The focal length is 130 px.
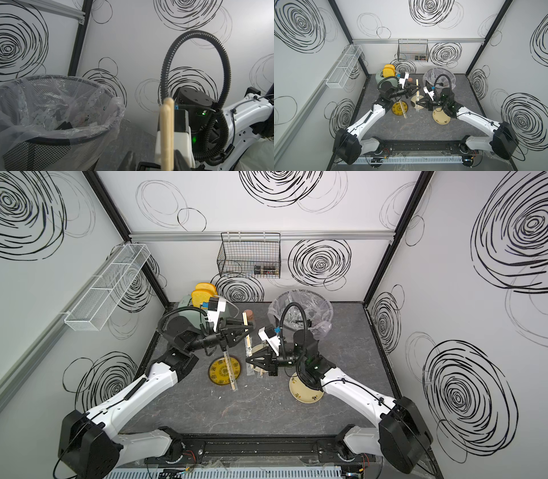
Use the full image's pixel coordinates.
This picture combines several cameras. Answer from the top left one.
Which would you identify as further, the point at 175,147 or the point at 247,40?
the point at 247,40

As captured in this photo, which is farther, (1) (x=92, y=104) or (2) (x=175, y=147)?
(1) (x=92, y=104)

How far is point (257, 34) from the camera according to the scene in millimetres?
546

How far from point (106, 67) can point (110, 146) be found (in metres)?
0.396

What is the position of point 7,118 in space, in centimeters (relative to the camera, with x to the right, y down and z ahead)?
(-19.6, 4.6, 23.3)

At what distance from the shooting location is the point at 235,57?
595 mm

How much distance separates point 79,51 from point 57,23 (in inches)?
7.28

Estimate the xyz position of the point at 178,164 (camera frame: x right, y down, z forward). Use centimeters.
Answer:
(2.4, 4.1, 7.5)

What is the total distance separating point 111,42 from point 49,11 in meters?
0.283

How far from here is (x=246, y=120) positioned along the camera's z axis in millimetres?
304

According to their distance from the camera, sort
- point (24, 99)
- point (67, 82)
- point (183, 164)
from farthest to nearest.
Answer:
point (67, 82) > point (24, 99) > point (183, 164)

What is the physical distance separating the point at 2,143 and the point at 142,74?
592 mm

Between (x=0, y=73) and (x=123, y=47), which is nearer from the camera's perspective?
(x=0, y=73)

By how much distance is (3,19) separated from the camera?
0.461 m

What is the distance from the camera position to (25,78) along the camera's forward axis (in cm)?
33.8

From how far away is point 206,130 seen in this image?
8.29 inches

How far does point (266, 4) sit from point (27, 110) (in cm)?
91.1

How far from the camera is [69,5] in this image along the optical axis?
642 mm

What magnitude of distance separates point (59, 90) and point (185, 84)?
1.817ft

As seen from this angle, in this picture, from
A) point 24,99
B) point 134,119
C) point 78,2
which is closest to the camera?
point 24,99

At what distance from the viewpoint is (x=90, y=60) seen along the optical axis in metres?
0.807

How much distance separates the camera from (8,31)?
48.9 centimetres

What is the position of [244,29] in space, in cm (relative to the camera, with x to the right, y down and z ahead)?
(50.2, -24.6, 55.5)
